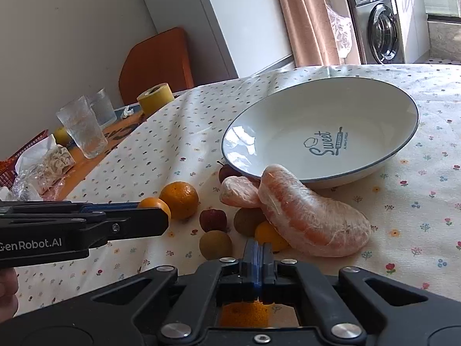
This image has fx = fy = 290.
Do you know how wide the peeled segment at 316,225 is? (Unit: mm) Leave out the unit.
42
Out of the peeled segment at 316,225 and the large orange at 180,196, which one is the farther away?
large orange
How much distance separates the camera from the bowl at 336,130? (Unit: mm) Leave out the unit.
322
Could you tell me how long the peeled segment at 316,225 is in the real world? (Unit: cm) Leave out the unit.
8.4
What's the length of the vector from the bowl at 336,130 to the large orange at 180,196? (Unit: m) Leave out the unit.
0.186
